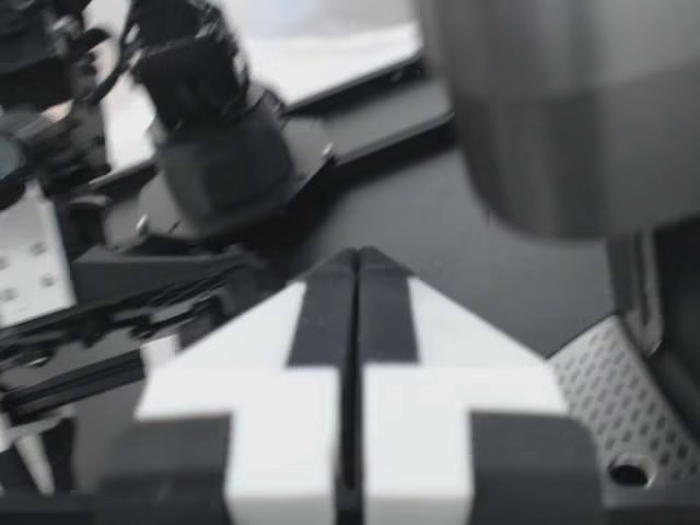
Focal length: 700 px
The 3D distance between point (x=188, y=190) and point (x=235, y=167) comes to 5.0 centimeters.
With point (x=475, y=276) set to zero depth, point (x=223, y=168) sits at 11.0 centimeters.
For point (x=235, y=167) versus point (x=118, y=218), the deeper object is point (x=118, y=218).
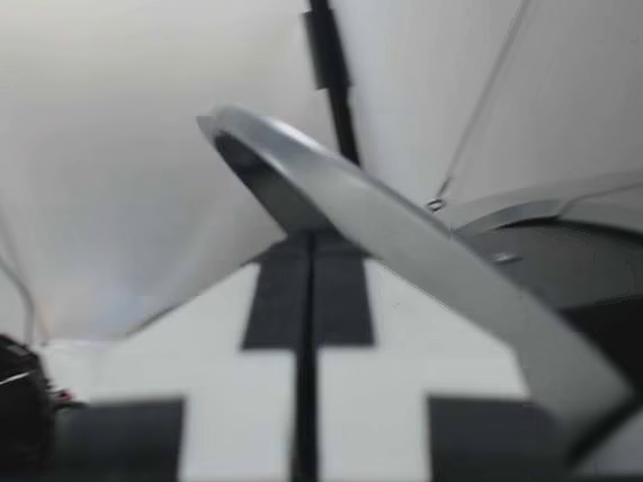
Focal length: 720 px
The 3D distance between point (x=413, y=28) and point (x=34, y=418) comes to 45.8 centimeters.
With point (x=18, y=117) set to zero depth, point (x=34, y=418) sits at -25.6 centimeters.
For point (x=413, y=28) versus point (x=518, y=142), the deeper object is point (x=413, y=28).
